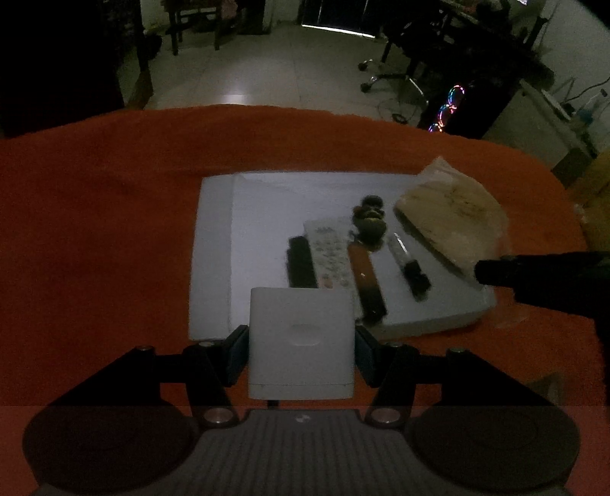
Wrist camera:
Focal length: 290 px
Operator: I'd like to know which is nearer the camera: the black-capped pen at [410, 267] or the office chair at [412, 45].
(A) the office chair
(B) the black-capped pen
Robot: (B)
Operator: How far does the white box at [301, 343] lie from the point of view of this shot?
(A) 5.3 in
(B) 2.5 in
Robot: (A)
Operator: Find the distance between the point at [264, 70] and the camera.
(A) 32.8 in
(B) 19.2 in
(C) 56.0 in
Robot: (C)
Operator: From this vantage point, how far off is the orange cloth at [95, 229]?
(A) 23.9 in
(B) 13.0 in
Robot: (B)
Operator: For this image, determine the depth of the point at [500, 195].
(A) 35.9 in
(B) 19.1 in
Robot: (B)
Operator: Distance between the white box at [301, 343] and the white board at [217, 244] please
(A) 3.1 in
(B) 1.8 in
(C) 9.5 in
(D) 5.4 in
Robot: (C)
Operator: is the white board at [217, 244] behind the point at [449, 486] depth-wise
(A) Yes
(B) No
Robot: (A)
